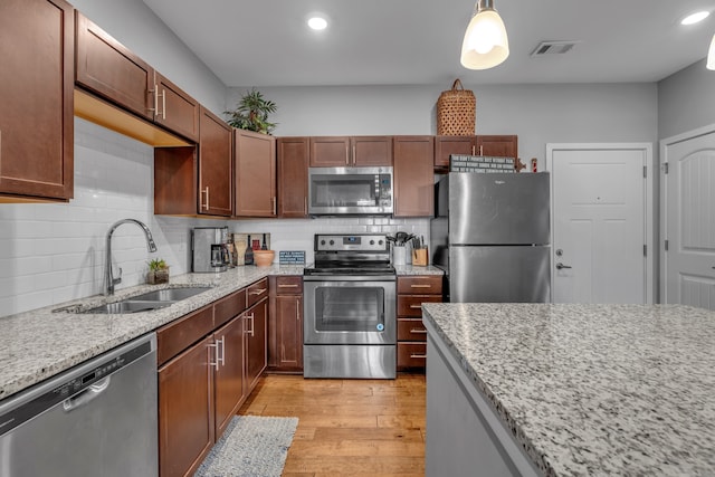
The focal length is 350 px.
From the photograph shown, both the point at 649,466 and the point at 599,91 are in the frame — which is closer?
the point at 649,466

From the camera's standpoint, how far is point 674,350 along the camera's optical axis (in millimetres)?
875

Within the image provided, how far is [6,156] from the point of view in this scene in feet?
3.57

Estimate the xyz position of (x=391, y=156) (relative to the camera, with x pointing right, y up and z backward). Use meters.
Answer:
(0.32, 0.76, -3.21)

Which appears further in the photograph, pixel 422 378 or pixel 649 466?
pixel 422 378

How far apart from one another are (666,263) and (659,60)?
182cm

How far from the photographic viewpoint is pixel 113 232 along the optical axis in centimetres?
202

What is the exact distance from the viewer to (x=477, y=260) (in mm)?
2787

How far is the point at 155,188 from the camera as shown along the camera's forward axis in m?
2.42

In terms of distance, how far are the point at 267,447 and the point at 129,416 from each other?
975 mm

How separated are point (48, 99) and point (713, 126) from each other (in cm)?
436

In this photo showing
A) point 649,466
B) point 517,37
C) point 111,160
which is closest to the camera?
point 649,466

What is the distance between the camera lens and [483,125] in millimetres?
3480

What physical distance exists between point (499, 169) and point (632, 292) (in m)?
1.92

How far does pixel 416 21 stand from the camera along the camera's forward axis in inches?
95.7

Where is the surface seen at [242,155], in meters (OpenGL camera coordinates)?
(-0.99, 0.72, -2.99)

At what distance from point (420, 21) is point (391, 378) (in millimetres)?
2707

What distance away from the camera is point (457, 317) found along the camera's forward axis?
1229mm

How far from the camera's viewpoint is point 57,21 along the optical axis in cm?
127

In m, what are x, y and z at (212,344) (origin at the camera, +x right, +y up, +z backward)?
(-0.78, -0.57, -1.86)

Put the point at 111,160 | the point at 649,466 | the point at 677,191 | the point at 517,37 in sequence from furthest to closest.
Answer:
the point at 677,191 > the point at 517,37 > the point at 111,160 > the point at 649,466

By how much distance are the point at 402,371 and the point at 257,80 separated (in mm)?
3042

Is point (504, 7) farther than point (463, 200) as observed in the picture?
No
